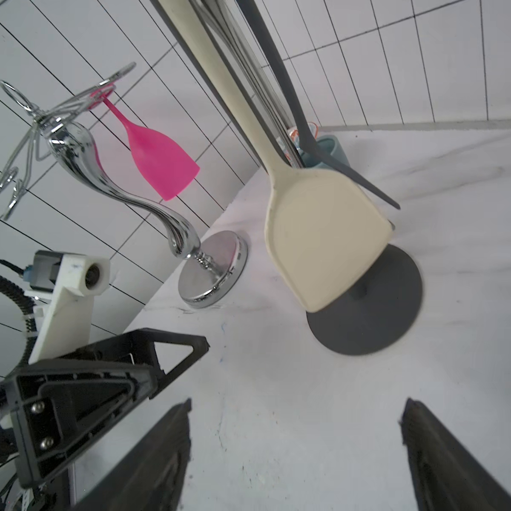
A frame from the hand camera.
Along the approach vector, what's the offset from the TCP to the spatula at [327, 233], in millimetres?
147 millimetres

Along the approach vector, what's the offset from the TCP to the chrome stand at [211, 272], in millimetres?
371 millimetres

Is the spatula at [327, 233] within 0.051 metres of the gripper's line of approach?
yep

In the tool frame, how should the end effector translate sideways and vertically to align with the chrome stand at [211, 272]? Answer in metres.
left by 0.150 metres and down by 0.160 metres

